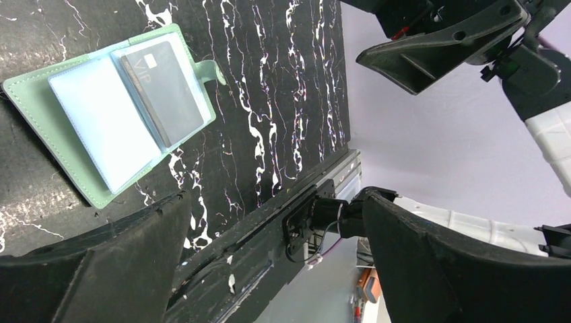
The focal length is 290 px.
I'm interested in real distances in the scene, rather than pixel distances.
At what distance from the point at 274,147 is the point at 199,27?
7.72 inches

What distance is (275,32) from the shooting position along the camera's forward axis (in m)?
0.434

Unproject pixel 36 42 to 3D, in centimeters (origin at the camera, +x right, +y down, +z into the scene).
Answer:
(-16.5, -8.3, 19.5)

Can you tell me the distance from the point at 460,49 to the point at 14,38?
0.333 metres

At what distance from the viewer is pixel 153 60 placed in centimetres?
25.4

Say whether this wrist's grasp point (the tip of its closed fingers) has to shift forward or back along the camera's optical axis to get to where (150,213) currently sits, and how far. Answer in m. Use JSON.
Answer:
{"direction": "back", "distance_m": 0.040}

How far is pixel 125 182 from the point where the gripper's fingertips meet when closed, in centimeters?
15.0

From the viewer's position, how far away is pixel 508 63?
304 millimetres

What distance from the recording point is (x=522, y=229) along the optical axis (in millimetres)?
395

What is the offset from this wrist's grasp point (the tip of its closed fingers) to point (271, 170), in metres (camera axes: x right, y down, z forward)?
(-0.010, -0.008, 0.290)

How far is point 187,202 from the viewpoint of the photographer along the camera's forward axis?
0.486ft

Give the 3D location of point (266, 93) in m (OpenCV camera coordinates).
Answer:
(-0.020, -0.102, 0.420)

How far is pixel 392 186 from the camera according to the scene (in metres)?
0.762

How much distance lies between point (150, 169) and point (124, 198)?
0.108ft

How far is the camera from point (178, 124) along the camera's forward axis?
11.03 inches

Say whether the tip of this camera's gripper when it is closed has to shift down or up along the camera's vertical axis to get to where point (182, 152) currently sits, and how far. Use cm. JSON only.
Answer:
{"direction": "up", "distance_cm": 3.0}

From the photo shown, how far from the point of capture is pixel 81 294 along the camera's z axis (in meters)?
0.068

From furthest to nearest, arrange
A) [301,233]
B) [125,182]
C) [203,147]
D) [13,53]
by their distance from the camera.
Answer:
1. [301,233]
2. [203,147]
3. [125,182]
4. [13,53]

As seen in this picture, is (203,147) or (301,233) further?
(301,233)

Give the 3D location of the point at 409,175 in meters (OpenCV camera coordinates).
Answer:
(0.324, 0.029, 0.727)

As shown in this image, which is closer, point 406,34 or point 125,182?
point 125,182

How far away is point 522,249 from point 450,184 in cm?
33.3

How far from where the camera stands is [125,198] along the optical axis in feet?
0.822

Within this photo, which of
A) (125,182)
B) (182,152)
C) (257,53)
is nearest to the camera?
(125,182)

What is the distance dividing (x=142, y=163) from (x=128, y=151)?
17 mm

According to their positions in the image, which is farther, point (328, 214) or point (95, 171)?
point (328, 214)

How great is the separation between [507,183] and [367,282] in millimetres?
417
